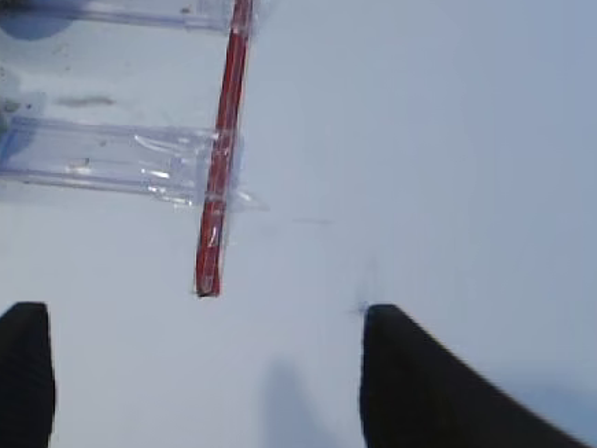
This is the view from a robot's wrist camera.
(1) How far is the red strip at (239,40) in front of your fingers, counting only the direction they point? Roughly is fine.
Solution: I'd say 11 in.
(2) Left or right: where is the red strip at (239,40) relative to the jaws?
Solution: Right, as far as I can tell.
